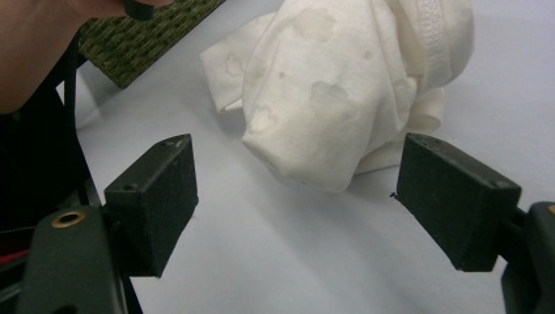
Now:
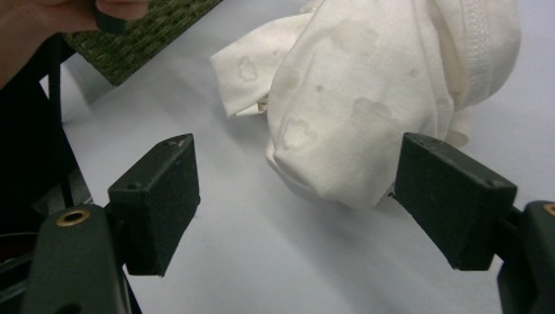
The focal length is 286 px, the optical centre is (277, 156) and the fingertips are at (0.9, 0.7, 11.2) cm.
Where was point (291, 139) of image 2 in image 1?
[256, 123]
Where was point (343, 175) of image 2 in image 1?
[304, 156]
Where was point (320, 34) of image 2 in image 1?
[283, 24]
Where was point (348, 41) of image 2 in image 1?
[308, 28]
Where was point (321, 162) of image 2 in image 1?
[282, 144]
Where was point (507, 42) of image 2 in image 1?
[460, 21]
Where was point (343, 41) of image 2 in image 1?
[303, 28]
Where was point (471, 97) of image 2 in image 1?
[432, 78]
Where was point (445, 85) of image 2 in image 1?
[403, 67]
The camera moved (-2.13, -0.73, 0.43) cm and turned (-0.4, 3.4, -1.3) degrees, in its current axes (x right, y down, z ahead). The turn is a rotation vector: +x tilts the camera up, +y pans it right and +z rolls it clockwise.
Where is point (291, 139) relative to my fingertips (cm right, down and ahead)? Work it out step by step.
Match in image 1: (256, 123)
Lens distortion: small
With the camera's turn undone = (256, 123) rotated by (0.4, -3.4, 1.3) degrees = (240, 120)
Shift in x = 240 - 291 = -51 px
Pixels from centre = 240 - 277 = -37 px
Depth = (focal length * move right - pixels from centre * move ahead) / shift = (286 * (-2.13) - (-37) * 0.43) / (-51) = (-609.18 - (-15.91)) / (-51) = -593.27 / (-51) = 11.6 cm
Right of the camera = (x - centre x) * depth / focal length = (291 - 277) * 11.6 / 286 = 0.6 cm
Down from the camera = (y - centre y) * depth / focal length = (139 - 156) * 11.6 / 286 = -0.7 cm
From the fingertips = (right, down, depth) - fingertips = (0.6, -0.7, 11.6) - (0.9, 0.7, 11.2) = (-0.3, -1.4, 0.4) cm
Between the fingers? maybe
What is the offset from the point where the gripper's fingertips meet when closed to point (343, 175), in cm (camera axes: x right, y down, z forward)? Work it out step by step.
Match in image 1: (304, 156)
Lens distortion: small
With the camera's turn undone = (304, 156) rotated by (0.4, -3.4, 1.3) degrees = (287, 154)
Shift in x = 287 - 343 = -56 px
Pixels from centre = 287 - 277 = 10 px
Depth = (focal length * move right - pixels from centre * move ahead) / shift = (286 * (-2.13) - 10 * 0.43) / (-56) = (-609.18 - 4.3) / (-56) = -613.48 / (-56) = 11.0 cm
Right of the camera = (x - centre x) * depth / focal length = (343 - 277) * 11.0 / 286 = 2.5 cm
Down from the camera = (y - centre y) * depth / focal length = (175 - 156) * 11.0 / 286 = 0.7 cm
From the fingertips = (right, down, depth) - fingertips = (2.5, 0.7, 11.0) - (0.9, 0.7, 11.2) = (1.6, 0.0, -0.2) cm
Between the fingers? yes
